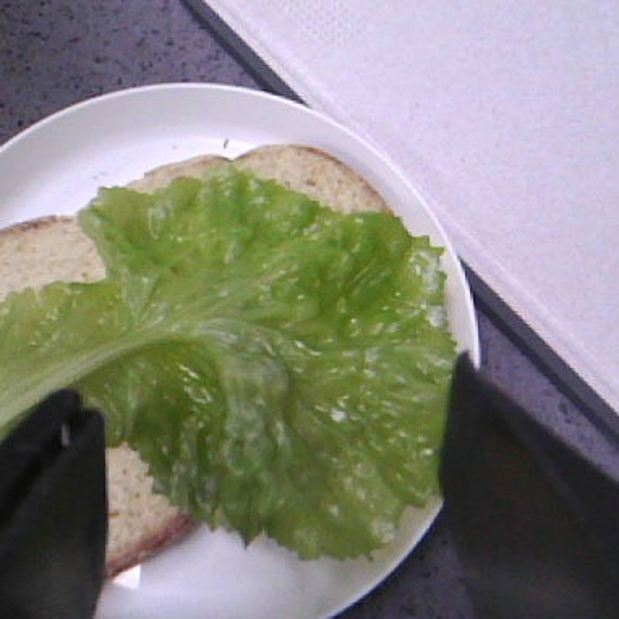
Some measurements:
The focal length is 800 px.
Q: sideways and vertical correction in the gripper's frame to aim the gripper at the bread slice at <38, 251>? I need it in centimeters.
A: 7 centimeters to the left; 3 centimeters down
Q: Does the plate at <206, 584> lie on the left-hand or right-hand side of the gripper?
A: left
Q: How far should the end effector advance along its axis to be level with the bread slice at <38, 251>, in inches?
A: about 5 inches
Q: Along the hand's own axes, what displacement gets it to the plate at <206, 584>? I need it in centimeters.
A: 2 centimeters to the left; 11 centimeters down; 8 centimeters forward
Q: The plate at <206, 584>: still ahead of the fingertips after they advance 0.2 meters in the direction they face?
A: no
